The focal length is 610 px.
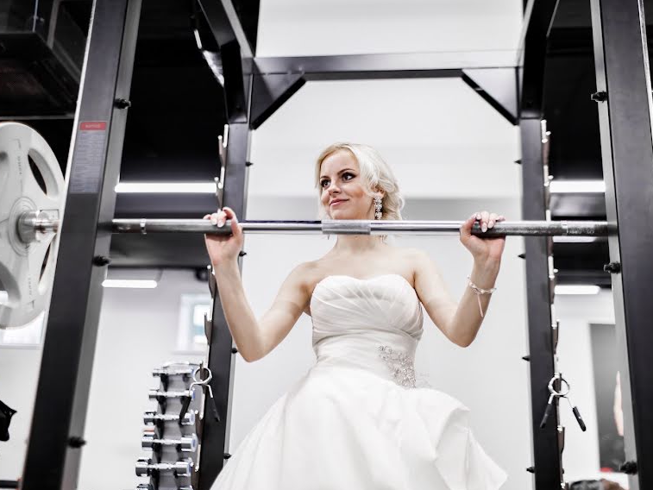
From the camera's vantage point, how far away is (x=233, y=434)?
2.92 meters

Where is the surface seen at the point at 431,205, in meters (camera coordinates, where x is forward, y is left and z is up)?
(3.19, -0.55, 0.21)

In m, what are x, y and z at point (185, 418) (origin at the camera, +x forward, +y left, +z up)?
(3.17, 0.73, -0.90)

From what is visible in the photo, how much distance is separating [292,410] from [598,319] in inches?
351

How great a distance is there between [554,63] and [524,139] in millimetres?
2295

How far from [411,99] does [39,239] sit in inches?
89.9

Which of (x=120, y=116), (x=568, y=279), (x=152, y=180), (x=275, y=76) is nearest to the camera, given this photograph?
(x=120, y=116)

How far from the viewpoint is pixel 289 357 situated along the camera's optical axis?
9.93ft

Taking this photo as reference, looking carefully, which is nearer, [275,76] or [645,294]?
[645,294]

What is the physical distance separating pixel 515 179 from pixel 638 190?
1.83 m

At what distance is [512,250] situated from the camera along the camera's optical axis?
3064mm

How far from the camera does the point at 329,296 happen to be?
2.10 m

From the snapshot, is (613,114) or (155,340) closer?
(613,114)

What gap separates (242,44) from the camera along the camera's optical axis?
288cm

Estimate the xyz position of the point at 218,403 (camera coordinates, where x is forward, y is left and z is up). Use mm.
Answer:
(2482, 440, -645)

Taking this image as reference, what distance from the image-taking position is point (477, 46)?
327 cm

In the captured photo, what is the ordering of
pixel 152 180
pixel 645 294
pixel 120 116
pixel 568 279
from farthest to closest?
pixel 568 279 → pixel 152 180 → pixel 120 116 → pixel 645 294

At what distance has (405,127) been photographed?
3.31 metres

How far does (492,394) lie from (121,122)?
2165 mm

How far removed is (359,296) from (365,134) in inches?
59.7

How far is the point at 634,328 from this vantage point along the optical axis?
1.32 m

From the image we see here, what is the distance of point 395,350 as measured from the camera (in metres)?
2.02

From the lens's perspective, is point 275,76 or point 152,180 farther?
point 152,180
